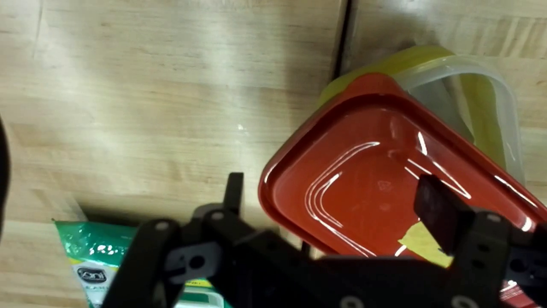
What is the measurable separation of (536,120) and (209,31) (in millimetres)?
255

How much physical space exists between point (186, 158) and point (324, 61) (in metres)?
0.149

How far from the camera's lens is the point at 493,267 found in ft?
0.277

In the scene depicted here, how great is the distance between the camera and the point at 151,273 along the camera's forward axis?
8.6cm

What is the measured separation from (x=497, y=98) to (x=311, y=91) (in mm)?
118

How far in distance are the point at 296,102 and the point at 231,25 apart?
0.243 feet

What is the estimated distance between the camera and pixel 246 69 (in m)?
0.234

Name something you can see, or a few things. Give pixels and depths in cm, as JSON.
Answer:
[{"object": "red rectangular plastic lid", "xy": [363, 193], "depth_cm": 17.9}]

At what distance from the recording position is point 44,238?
1.215 ft

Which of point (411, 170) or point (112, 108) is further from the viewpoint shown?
point (112, 108)

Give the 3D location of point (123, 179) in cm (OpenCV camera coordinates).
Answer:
(-14.7, 2.5, 30.7)

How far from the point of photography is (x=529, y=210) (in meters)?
0.174

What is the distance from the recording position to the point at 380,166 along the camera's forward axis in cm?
16.9

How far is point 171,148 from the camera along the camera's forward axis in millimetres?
281

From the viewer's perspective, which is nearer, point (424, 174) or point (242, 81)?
point (424, 174)

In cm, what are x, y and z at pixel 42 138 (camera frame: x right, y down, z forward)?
(-21.0, -1.4, 28.5)

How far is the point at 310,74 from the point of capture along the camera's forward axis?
233 millimetres

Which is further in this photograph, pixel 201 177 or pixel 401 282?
pixel 201 177
